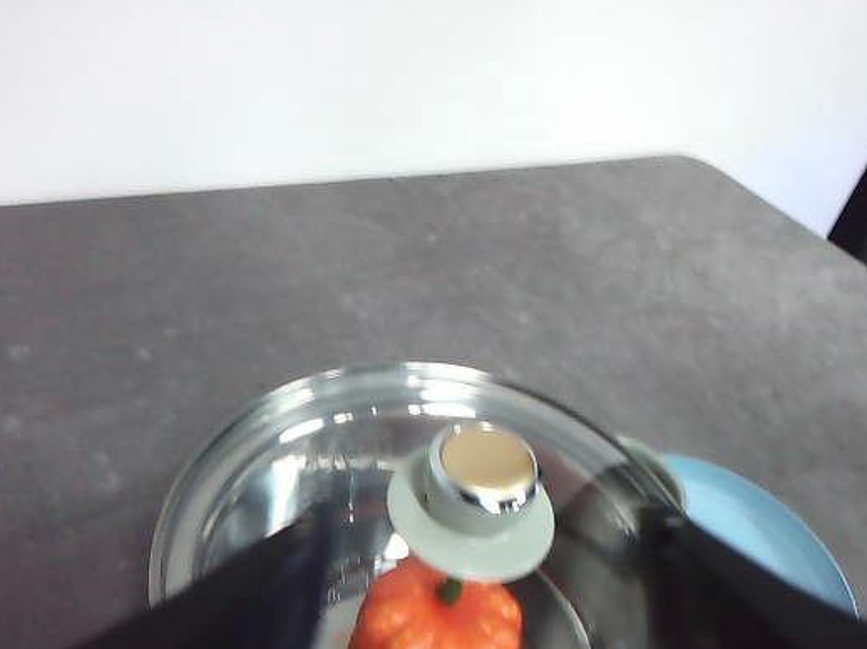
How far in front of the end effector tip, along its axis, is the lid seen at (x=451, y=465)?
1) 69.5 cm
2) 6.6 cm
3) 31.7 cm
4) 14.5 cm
4
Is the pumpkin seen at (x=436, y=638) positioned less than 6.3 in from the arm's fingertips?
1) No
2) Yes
1
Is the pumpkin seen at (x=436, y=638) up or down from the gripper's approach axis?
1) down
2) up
1
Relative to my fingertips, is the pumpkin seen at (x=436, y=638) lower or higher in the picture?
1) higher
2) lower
2
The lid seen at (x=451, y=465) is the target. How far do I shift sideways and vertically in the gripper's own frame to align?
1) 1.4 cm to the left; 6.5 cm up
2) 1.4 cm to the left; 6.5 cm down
2
